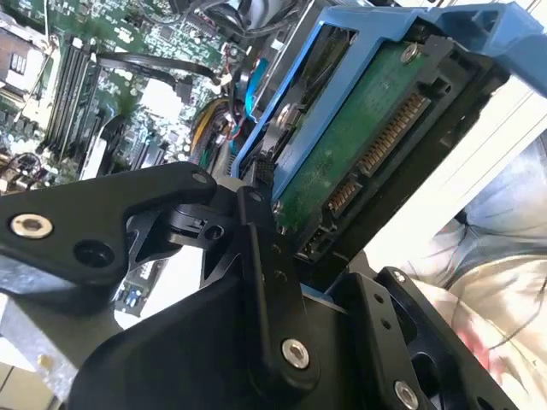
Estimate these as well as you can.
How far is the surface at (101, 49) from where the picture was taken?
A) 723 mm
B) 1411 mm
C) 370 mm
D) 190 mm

C) 370 mm

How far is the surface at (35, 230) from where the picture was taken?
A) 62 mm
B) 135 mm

A) 62 mm

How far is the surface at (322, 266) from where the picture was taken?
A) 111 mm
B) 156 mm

A) 111 mm

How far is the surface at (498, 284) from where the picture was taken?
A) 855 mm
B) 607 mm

B) 607 mm

